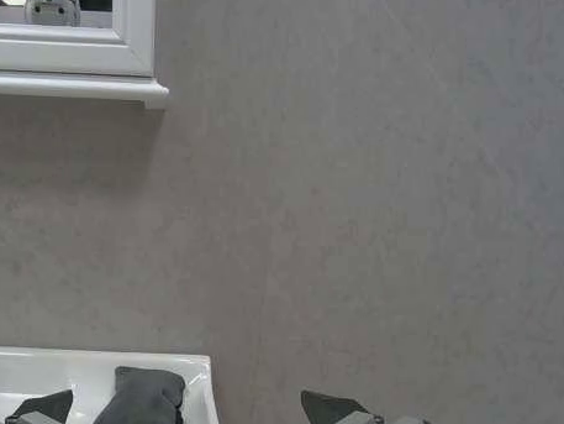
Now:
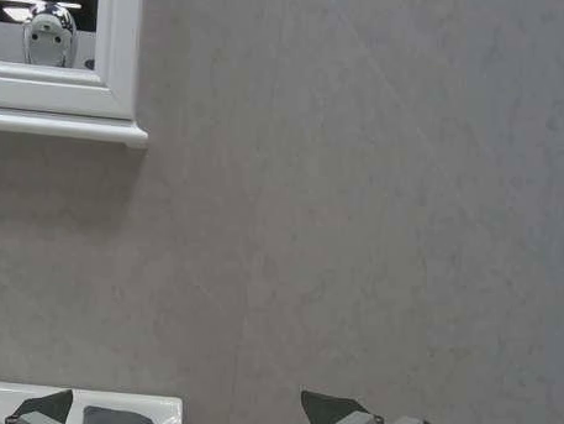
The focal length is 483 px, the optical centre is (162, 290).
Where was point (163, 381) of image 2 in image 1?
[190, 340]
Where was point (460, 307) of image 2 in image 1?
[482, 252]
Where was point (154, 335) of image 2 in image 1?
[179, 295]
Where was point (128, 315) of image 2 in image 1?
[153, 276]
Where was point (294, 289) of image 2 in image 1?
[315, 243]
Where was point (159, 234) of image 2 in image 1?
[180, 193]
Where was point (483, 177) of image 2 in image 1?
[502, 119]
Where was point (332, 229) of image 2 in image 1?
[352, 180]
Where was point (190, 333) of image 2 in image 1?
[214, 291]
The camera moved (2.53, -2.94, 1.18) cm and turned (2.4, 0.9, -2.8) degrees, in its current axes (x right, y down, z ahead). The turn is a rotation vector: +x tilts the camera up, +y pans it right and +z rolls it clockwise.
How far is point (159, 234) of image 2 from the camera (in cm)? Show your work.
Match in image 1: (180, 193)
Lens distortion: small
Without the rotation = (180, 193) rotated by (-2.4, -0.9, 2.8) degrees = (176, 215)
Disparity in y = 215 - 234 = -19 px
Pixels from centre = 215 - 290 = -75 px
Depth = (focal length * move down - pixels from centre * move ahead) / disparity = (483 * (-2.94) - (-75) * 1.18) / (-19) = (-1420.02 - (-88.5)) / (-19) = -1331.52 / (-19) = 70.1 cm
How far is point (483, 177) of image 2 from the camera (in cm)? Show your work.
Match in image 1: (502, 119)
Lens distortion: too large to triangulate
Estimated depth ~ 68.5 cm
